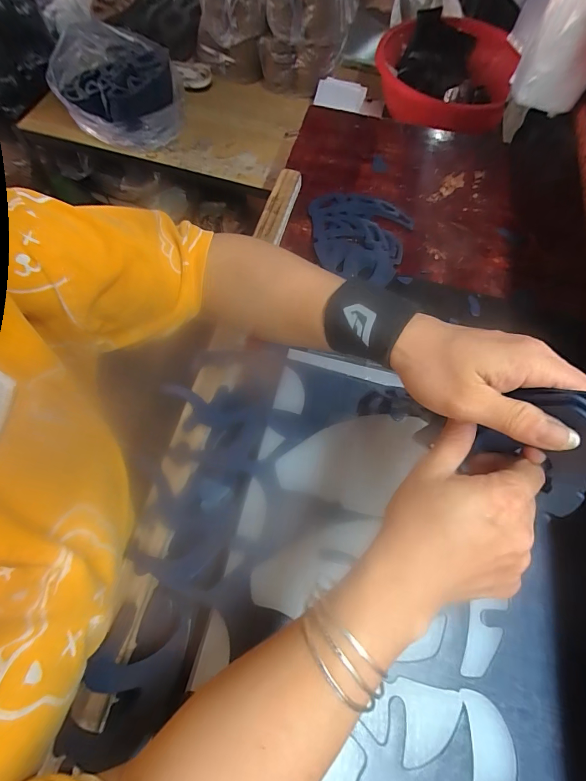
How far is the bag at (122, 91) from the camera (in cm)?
88.6
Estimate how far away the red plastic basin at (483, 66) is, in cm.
91.7
